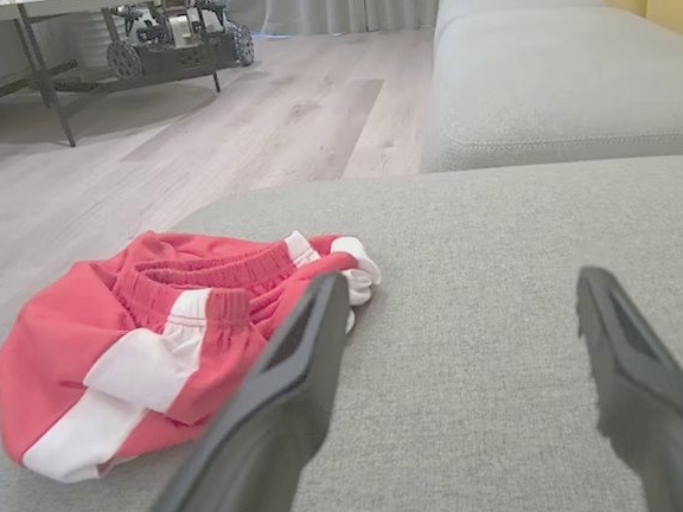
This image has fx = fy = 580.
Comparing point <519, 460> with point <260, 480>, the object at greater depth is point <519, 460>.
The picture puts point <243, 91> at a depth of 249.2 cm.
Comparing point <642, 56> with point <493, 400>, the nearer to the camera is point <493, 400>.
The depth of point <127, 96> is 262.0 cm.
Relative to the camera, point <204, 332> sits at a depth of 29.1 cm.
The actual distance between point <260, 480> and point <519, 460> is close to 21.3 cm.
